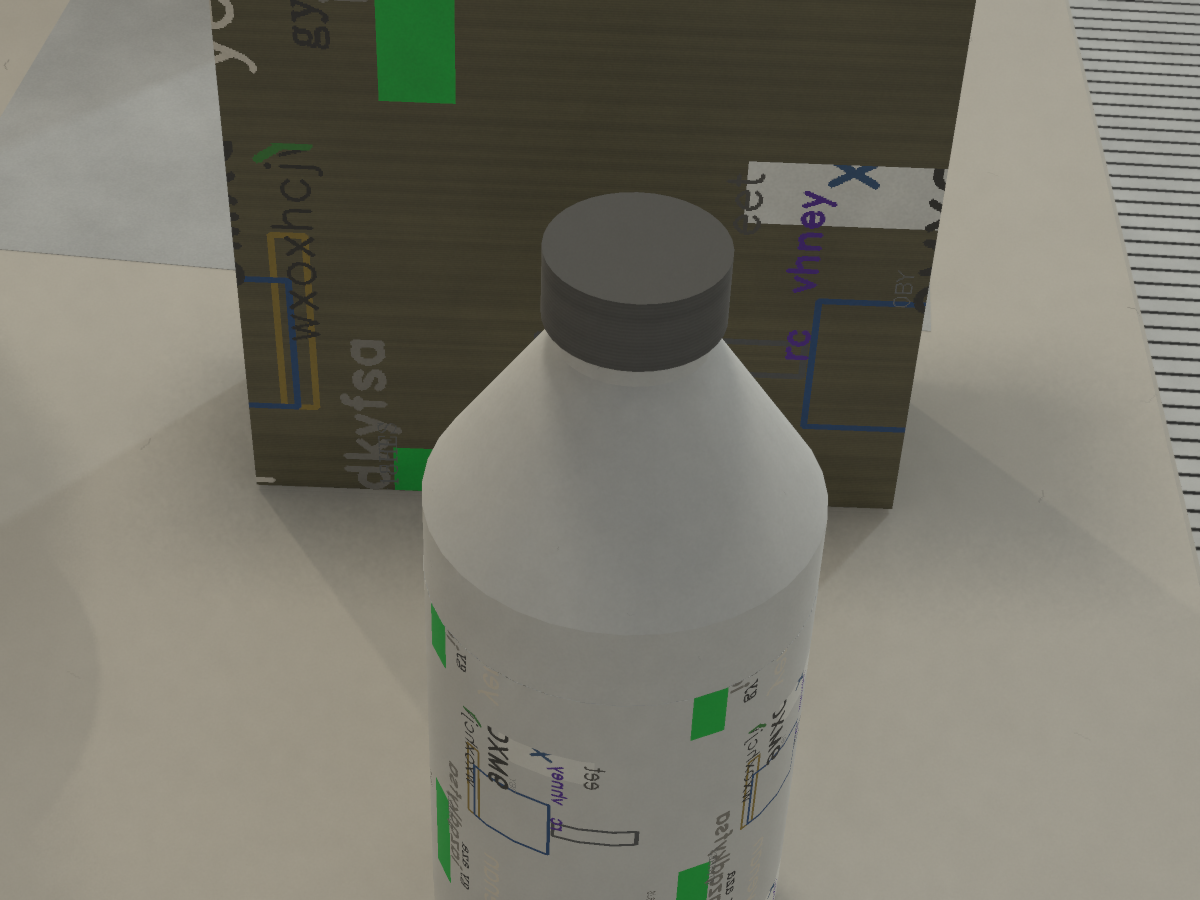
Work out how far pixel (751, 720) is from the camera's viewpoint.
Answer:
It's about 0.363 m away.
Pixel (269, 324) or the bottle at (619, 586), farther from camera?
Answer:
It would be pixel (269, 324).
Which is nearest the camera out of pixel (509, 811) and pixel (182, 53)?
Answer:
Pixel (509, 811), I think.
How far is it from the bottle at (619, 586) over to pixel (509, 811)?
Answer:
That's roughly 0.060 m.
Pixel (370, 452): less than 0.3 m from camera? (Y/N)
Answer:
N.
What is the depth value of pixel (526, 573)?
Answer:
The camera is 0.340 m from pixel (526, 573).
